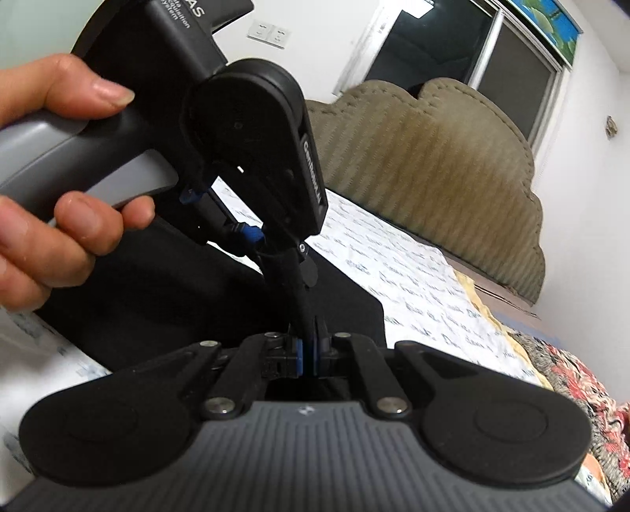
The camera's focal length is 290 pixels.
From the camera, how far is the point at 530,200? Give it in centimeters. ~127.4 centimeters
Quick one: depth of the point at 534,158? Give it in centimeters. ~121.3 centimeters
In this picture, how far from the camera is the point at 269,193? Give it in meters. ~0.129 meters
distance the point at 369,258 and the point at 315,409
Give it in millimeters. ~474 millimeters
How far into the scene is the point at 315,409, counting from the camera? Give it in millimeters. ~55 millimeters
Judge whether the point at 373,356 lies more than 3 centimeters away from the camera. yes
